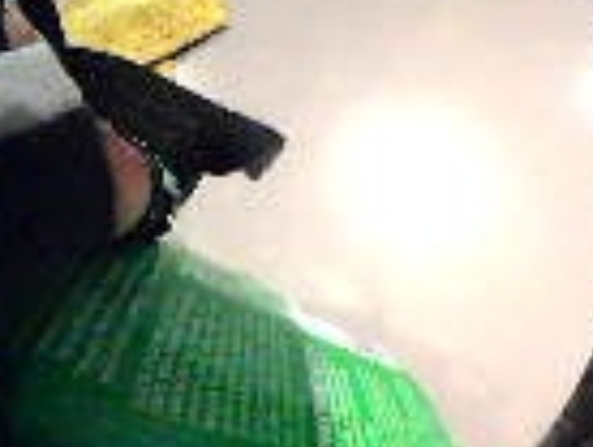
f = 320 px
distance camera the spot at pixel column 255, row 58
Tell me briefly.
Estimated at 20.4 cm.
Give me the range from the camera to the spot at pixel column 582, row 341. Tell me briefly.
Its depth is about 15.3 cm.
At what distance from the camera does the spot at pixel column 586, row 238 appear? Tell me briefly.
About 16.3 cm.
